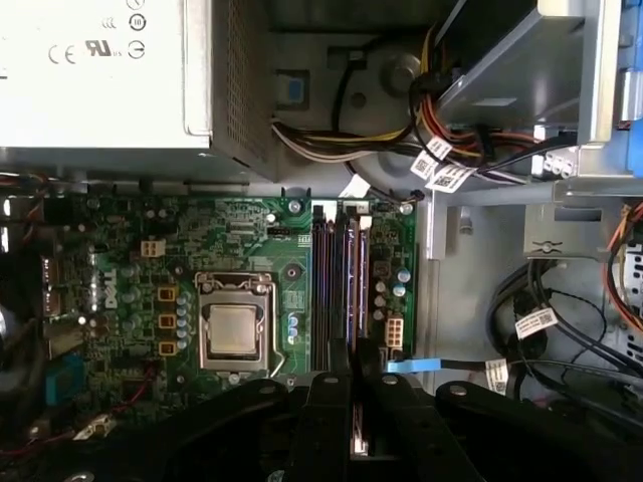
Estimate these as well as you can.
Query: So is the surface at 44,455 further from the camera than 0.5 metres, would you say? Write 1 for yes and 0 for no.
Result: 0
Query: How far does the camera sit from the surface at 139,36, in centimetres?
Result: 11.2 centimetres.
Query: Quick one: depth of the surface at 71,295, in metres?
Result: 0.266 metres.
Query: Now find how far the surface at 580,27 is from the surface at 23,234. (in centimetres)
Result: 27.6 centimetres.
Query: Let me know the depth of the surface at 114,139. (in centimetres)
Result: 11.5 centimetres.
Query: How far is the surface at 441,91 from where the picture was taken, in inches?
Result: 7.9 inches.
